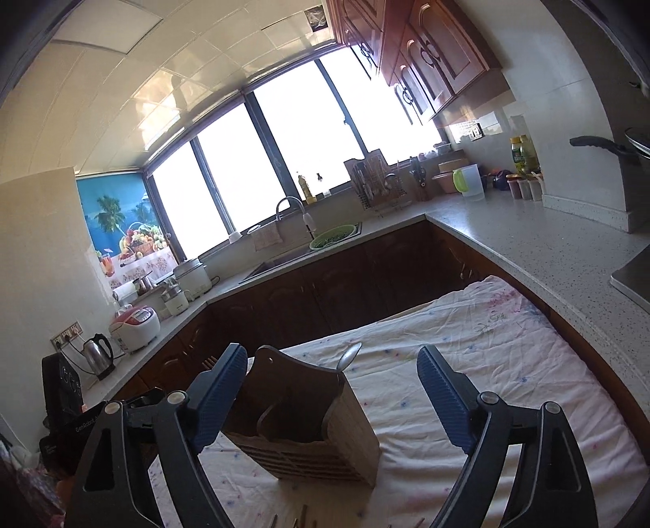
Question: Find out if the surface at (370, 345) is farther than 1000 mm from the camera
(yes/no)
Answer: no

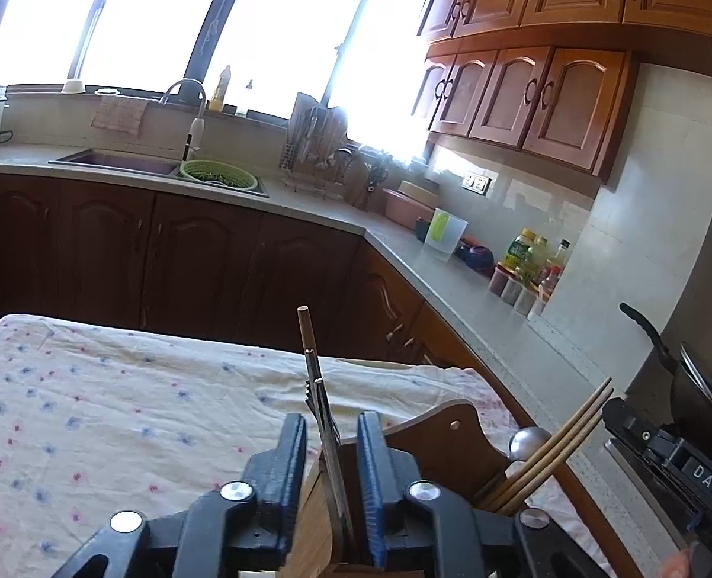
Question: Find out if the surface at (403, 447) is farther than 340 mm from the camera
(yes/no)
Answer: no

